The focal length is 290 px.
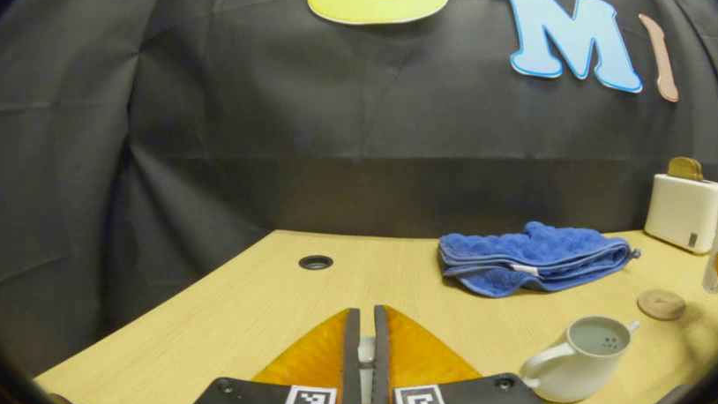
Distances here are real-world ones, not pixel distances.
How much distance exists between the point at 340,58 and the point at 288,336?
1.778ft

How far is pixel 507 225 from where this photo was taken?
1.765 ft

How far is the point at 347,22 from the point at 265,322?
0.60 m

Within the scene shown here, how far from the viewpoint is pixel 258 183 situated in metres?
0.60

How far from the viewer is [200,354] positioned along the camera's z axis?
0.675 ft

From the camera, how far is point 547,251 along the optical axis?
382 millimetres

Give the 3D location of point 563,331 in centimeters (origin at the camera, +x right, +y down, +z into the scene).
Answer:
(23.4, 17.6, 23.1)

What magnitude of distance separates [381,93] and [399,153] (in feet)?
0.46

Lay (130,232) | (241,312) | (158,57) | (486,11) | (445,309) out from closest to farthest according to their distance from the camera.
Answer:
(241,312) → (445,309) → (486,11) → (158,57) → (130,232)

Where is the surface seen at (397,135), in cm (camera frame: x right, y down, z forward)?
(7.3, -14.5, 52.3)

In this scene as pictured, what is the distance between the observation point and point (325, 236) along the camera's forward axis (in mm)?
605

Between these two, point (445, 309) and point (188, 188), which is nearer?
point (445, 309)

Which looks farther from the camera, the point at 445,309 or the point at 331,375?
the point at 445,309

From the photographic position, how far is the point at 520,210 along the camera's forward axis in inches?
20.60

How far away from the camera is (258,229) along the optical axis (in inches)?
25.40

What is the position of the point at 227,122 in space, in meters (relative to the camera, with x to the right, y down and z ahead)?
(-0.294, -0.197, 0.555)

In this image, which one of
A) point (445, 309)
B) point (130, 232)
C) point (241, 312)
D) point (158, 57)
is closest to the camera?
point (241, 312)

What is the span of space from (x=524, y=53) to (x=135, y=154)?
98.2 cm

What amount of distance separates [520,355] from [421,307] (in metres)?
0.15

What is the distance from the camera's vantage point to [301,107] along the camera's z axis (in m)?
0.53

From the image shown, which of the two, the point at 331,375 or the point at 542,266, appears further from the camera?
the point at 542,266

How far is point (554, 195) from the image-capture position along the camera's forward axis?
0.50 m

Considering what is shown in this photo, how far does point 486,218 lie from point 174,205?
29.27 inches
